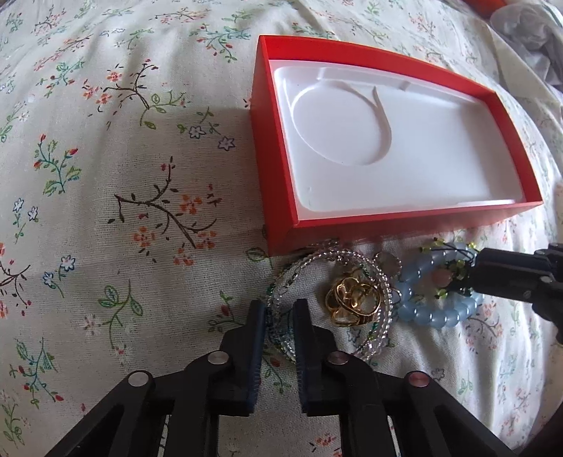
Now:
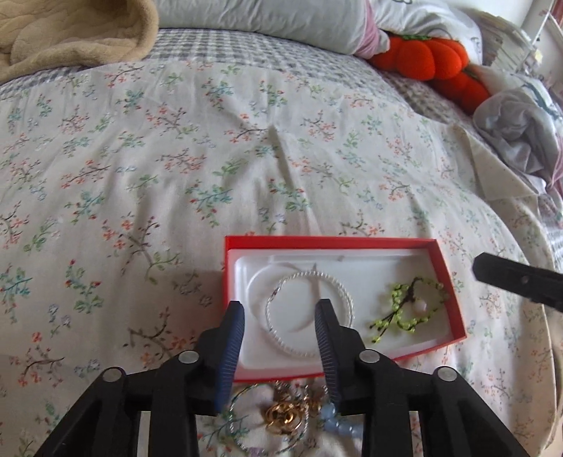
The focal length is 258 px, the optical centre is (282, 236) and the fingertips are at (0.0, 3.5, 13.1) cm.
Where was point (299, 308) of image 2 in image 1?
[363, 137]
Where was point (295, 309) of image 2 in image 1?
[358, 138]
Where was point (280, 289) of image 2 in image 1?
[336, 110]
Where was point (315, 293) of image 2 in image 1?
[380, 122]
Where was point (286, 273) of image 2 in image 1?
[341, 94]
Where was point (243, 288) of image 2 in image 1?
[287, 108]
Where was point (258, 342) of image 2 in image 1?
[317, 176]
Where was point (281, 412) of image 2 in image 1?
[345, 293]
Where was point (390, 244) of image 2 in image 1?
[452, 82]
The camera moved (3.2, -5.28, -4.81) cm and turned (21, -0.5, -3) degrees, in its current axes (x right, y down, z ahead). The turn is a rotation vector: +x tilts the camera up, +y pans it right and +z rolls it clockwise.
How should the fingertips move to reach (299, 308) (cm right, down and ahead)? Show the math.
Same point in image 1: (363, 137)
Lens distortion: too large to triangulate
Depth by eye ≈ 17.3 cm
Right of the camera = (x - centre x) * depth / focal length = (299 - 282) * 17.3 / 258 = 1.1 cm
Down from the camera = (y - centre y) * depth / focal length = (308 - 236) * 17.3 / 258 = 4.8 cm
From the fingertips = (right, down, depth) - fingertips = (1.1, 4.8, 17.3) - (0.0, 3.5, 13.1) = (1.1, 1.3, 4.2) cm
If I closed now, would that point be between the fingertips? no
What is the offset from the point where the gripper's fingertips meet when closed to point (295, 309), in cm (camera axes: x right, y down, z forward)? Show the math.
Same point in image 1: (358, 138)
Lens distortion: too large to triangulate
Depth by eye ≈ 17.2 cm
Right of the camera = (x - centre x) * depth / focal length = (295 - 282) * 17.2 / 258 = 0.9 cm
Down from the camera = (y - centre y) * depth / focal length = (309 - 236) * 17.2 / 258 = 4.9 cm
From the fingertips = (right, down, depth) - fingertips = (0.9, 4.9, 17.2) - (0.0, 3.5, 13.1) = (0.9, 1.4, 4.1) cm
If I closed now, would that point be between the fingertips? no
